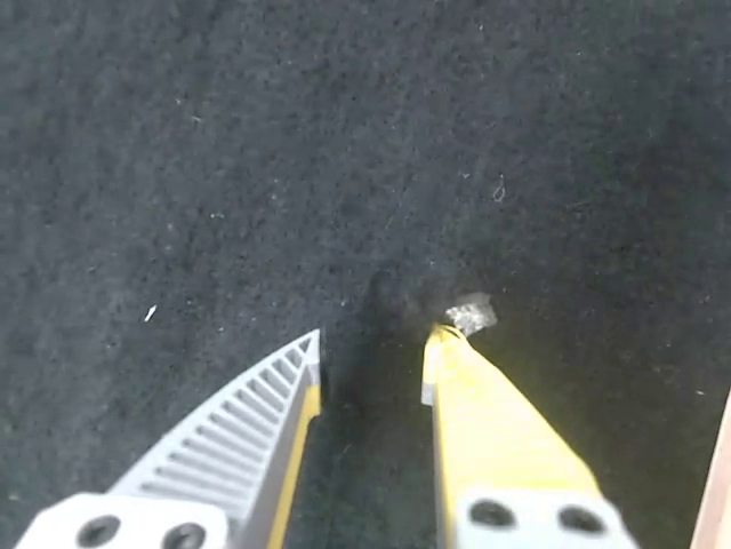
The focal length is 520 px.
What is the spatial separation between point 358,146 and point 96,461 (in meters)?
0.108

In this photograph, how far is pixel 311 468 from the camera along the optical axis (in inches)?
5.47

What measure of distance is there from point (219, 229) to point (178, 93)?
38mm

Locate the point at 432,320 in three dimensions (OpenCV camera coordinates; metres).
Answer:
(0.022, 0.014, 0.142)

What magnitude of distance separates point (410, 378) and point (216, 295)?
5.7 centimetres

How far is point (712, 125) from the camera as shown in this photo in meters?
0.146

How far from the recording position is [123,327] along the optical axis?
0.449 feet

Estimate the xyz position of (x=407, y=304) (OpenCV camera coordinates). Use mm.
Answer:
(15, 10, 142)

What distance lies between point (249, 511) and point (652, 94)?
0.147 m

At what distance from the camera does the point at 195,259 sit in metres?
0.139

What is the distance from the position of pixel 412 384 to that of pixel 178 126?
94 millimetres

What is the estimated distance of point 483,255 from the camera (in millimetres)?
143

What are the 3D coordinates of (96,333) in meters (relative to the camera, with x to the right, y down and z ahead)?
(-0.067, 0.017, 0.137)

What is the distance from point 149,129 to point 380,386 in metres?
0.093

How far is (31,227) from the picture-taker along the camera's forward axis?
13.7 cm

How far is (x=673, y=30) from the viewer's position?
14.7 cm

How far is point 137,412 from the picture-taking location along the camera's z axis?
0.136 meters

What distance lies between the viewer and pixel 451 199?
14.3 cm
